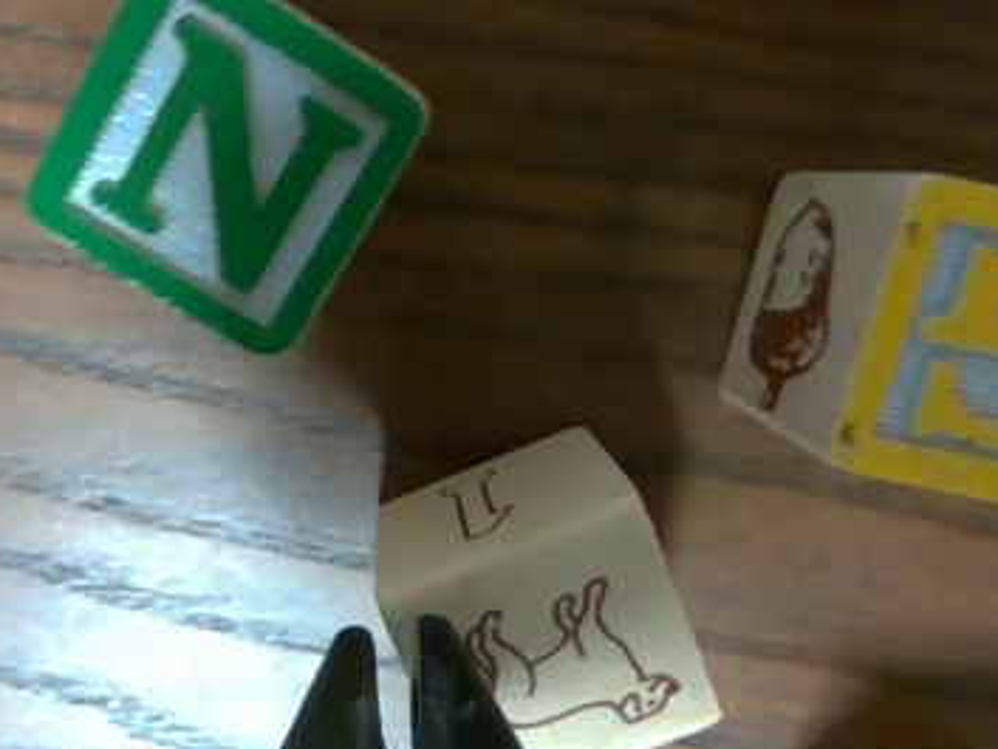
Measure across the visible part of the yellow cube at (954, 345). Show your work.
Actual span: about 3.0 cm
Endpoints: (925, 485), (989, 186)
Apparent span = sqrt((989 - 925)^2 + (485 - 186)^2) = 306 px
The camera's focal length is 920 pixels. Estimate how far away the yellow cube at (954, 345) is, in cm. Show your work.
Distance = focal length * actual span / apparent span = 920 * 3.0 / 306 = 9.0 cm
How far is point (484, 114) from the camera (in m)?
0.12
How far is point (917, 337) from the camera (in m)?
0.09
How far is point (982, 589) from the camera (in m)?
0.13
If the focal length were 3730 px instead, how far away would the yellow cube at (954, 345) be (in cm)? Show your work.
Distance = focal length * actual span / apparent span = 3730 * 3.0 / 306 = 36.6 cm
